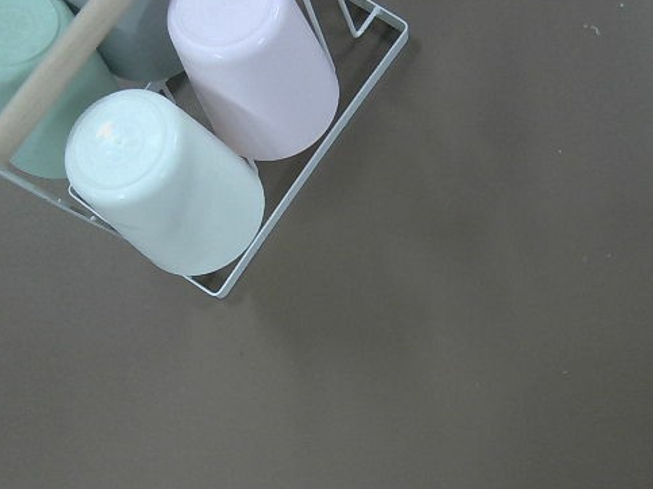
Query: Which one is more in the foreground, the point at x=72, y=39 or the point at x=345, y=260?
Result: the point at x=72, y=39
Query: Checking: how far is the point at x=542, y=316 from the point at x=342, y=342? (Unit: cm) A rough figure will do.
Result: 13 cm
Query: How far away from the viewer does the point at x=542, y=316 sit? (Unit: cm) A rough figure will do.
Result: 39 cm
